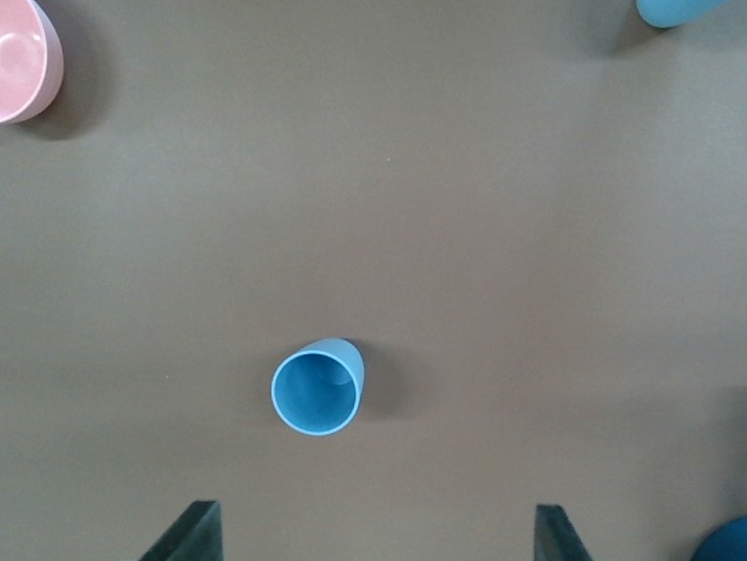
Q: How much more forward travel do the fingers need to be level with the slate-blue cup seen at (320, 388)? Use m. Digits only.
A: 0.381
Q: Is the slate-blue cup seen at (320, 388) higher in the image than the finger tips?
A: yes
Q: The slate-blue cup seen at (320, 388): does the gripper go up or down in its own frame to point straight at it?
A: down
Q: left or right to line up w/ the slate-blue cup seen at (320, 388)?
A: left
